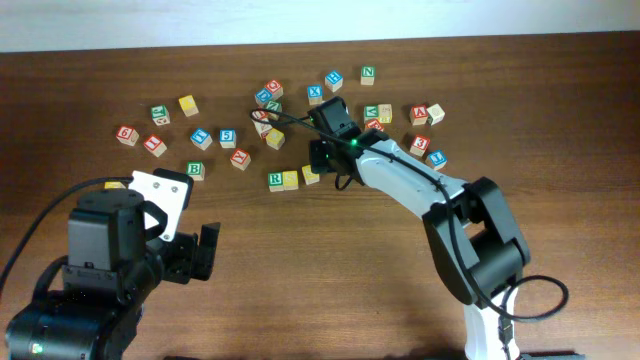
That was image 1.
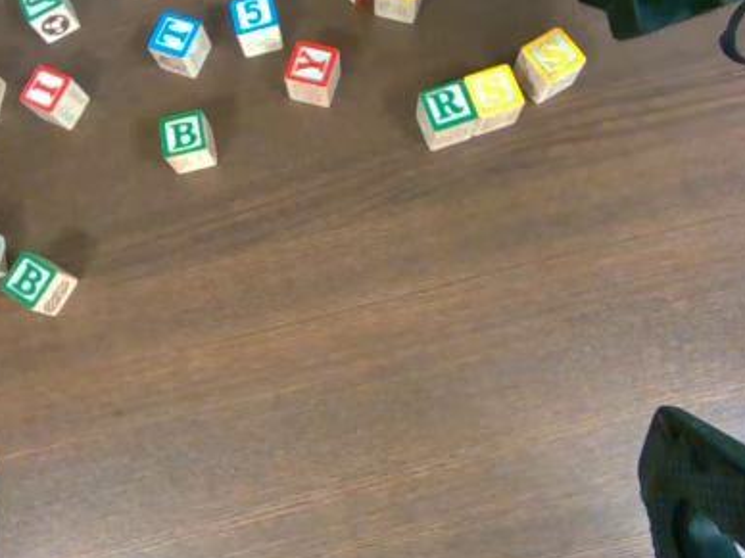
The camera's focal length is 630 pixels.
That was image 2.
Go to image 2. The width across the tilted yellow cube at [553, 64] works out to 0.037 m.
